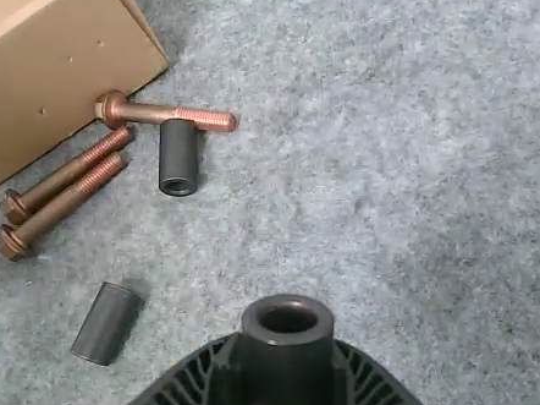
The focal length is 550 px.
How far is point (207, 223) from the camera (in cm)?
26.2
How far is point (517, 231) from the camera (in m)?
0.220
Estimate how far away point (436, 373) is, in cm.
21.1
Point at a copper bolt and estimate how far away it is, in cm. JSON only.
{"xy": [17, 207], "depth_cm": 27.6}
